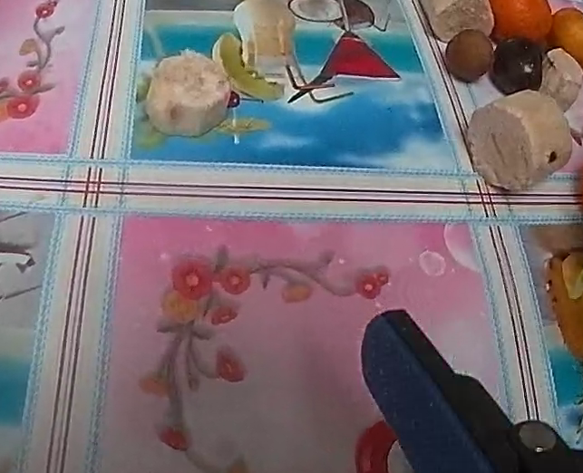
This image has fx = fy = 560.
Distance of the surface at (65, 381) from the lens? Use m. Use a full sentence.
The surface at (65, 381) appears at a camera distance of 0.143 m.
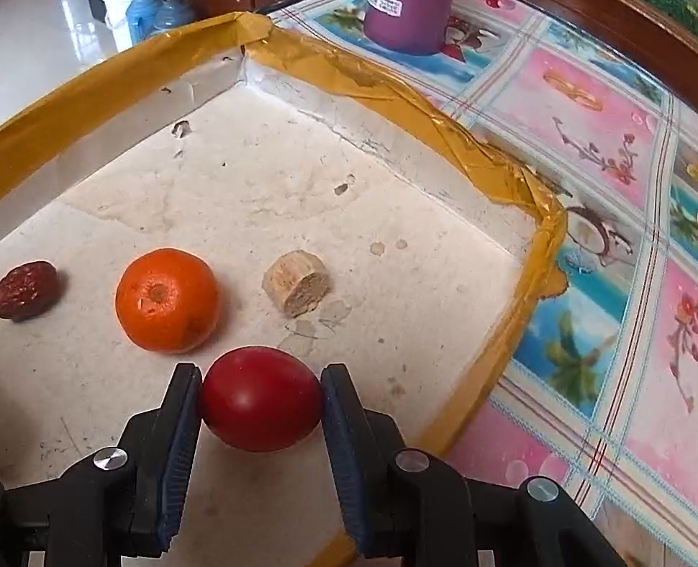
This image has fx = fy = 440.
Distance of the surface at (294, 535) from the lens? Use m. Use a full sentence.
The surface at (294, 535) appears at a camera distance of 0.119 m.
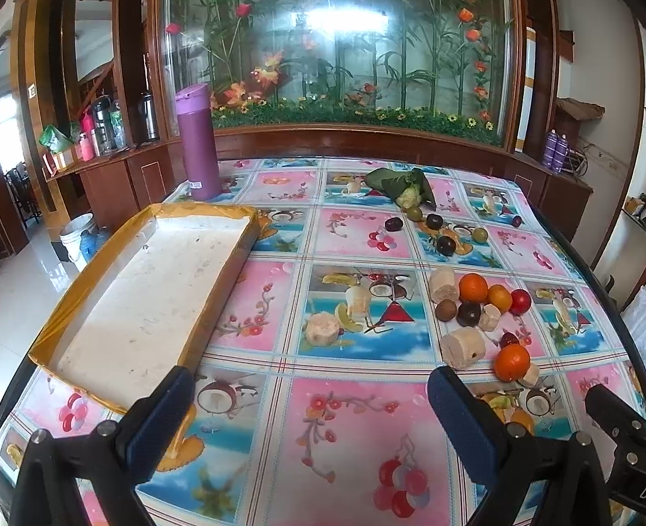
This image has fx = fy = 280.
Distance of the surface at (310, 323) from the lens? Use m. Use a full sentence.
The surface at (310, 323) appears at a camera distance of 0.244 m.
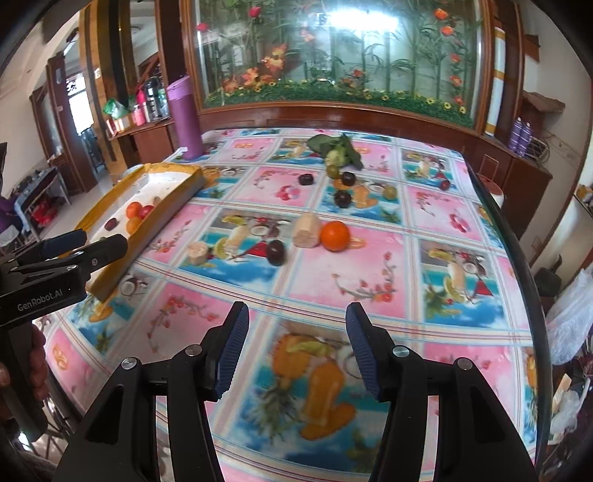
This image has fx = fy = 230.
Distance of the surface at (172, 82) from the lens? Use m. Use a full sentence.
The surface at (172, 82) appears at a camera distance of 1.159 m.
